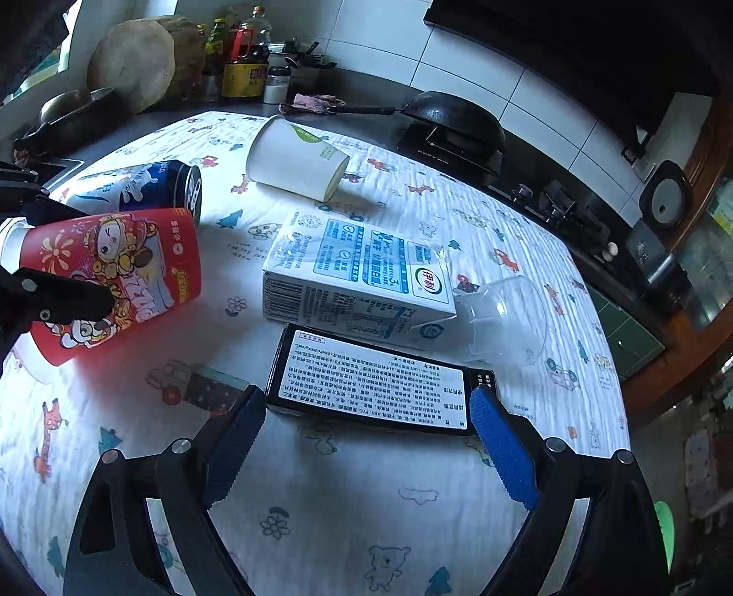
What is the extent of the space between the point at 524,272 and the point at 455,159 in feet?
1.356

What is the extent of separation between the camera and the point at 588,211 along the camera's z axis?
640 mm

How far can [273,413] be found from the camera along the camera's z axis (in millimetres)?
129

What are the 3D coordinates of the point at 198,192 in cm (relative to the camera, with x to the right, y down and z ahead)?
(-12.2, -8.8, 16.7)

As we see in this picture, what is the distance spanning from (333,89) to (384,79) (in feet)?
0.595

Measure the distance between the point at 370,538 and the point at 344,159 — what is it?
27.3 centimetres

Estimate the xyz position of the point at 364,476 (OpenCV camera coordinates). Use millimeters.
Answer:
(0, 80, 121)

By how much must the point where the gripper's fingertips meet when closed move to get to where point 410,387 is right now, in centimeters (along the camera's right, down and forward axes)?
(2.2, 0.1, 1.0)

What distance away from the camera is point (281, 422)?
12.7 centimetres

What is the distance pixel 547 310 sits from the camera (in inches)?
10.30

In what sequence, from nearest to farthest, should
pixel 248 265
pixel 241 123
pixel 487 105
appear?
1. pixel 248 265
2. pixel 241 123
3. pixel 487 105

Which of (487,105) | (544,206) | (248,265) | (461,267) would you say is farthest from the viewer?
(487,105)

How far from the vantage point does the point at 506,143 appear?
0.757m

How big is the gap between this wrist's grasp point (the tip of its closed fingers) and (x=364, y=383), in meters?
0.005

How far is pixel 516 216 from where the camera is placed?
0.420 m

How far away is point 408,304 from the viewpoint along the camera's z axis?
0.145 m

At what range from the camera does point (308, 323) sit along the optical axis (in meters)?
0.162

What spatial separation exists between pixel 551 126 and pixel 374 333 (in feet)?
3.432

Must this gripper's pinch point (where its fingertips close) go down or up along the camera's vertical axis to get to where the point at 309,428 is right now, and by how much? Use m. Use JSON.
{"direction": "down", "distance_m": 0.021}

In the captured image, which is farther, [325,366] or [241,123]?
[241,123]

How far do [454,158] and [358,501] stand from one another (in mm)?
678

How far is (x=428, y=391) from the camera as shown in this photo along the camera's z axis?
140mm

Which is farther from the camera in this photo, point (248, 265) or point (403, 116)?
point (403, 116)

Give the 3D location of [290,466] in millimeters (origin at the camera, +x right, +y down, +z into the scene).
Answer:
(-35, 72, 115)

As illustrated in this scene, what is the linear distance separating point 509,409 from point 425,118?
26.75 inches

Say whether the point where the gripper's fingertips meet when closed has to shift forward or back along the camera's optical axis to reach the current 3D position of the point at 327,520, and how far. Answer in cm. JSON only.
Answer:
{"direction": "back", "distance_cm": 2.7}

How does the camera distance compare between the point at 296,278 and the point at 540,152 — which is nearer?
the point at 296,278
